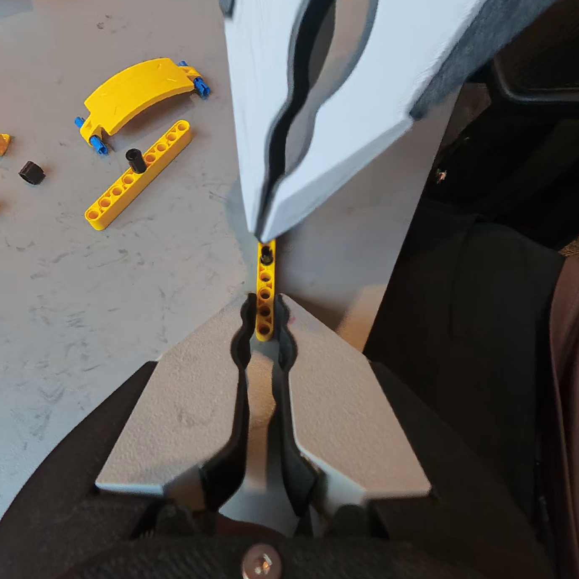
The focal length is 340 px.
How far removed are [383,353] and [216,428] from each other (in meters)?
0.176

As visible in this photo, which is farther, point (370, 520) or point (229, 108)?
point (229, 108)

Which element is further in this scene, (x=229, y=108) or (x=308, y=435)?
(x=229, y=108)

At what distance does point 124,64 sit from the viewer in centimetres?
20.5

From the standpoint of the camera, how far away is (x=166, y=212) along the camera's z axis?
169 millimetres

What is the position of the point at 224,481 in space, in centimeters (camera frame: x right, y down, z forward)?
(-1.4, 4.1, 6.6)

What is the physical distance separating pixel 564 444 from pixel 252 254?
213 mm

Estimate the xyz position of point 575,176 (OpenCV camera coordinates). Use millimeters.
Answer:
(448, -168, 602)

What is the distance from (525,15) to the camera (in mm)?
85

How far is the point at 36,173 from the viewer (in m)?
0.166

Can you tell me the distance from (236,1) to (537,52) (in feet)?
0.693

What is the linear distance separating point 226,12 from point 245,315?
0.086 metres

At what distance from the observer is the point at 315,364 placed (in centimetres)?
9.3

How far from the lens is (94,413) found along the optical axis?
73mm

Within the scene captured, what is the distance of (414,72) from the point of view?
95 mm

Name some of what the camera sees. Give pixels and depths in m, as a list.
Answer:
- black pin (266,252): 0.157 m

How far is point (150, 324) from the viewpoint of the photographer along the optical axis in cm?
14.6
